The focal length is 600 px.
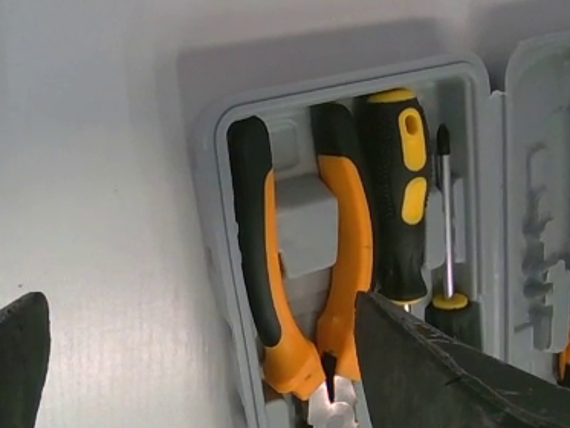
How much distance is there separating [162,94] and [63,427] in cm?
12.5

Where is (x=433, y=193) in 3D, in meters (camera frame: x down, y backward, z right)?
(-0.008, -0.245, 0.058)

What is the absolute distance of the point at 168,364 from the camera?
0.222 meters

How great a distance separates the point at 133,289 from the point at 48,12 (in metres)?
0.096

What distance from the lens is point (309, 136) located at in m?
0.222

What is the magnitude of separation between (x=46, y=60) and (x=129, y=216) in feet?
0.189

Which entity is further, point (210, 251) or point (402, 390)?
point (210, 251)

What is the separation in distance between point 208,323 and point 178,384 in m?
0.027

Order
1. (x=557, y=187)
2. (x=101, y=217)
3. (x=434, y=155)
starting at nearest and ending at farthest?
(x=101, y=217) → (x=434, y=155) → (x=557, y=187)

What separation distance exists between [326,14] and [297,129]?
0.045 m

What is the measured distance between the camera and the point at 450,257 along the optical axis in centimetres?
25.6

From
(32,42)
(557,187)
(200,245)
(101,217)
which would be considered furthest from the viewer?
(557,187)

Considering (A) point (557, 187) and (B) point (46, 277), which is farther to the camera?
(A) point (557, 187)

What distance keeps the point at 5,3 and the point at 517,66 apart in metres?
0.191

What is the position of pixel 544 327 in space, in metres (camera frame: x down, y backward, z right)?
(0.055, -0.300, 0.124)

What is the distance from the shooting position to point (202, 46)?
0.670 feet

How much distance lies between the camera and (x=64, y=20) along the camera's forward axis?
0.180 metres

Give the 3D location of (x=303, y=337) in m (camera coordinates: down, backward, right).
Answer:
(0.045, -0.221, 0.006)

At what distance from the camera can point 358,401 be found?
9.87 inches

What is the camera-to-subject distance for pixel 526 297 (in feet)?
0.978

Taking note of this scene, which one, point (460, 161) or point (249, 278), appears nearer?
point (249, 278)

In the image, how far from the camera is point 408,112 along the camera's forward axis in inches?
8.71

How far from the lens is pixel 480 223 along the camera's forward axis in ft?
0.834
